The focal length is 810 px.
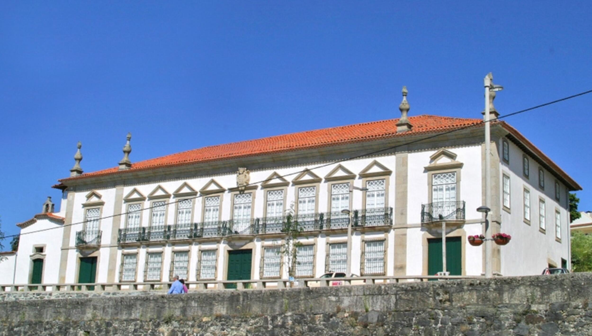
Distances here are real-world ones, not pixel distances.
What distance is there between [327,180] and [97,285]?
31.4ft

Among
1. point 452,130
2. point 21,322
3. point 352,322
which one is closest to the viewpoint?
point 352,322

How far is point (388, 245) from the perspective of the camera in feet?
98.5

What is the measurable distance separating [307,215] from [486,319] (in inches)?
784

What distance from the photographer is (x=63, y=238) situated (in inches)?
1545

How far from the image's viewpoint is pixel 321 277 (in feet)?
91.0

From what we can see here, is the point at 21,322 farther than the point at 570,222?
No

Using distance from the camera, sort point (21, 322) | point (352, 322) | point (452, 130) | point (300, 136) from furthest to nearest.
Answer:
point (300, 136) > point (452, 130) > point (21, 322) > point (352, 322)

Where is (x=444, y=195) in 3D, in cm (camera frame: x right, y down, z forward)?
(535, 100, 2930)

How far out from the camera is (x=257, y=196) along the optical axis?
3384 centimetres

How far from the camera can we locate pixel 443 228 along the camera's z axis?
91.1ft

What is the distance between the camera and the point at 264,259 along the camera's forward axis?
108 ft

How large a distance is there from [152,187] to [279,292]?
74.9 ft

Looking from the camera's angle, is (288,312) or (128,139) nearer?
(288,312)

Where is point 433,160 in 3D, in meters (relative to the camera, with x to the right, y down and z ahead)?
(5.02, -0.29, 29.80)

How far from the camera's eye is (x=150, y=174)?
122ft

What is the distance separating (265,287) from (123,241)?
31.0 ft

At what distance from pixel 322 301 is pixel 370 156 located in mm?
17055

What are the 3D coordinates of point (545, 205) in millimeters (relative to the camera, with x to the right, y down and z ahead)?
(10201, 1535, 33312)

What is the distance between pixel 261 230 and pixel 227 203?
229 cm

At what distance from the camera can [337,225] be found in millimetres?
31312

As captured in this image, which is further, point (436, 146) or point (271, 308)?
point (436, 146)

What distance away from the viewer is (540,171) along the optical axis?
33.4 metres
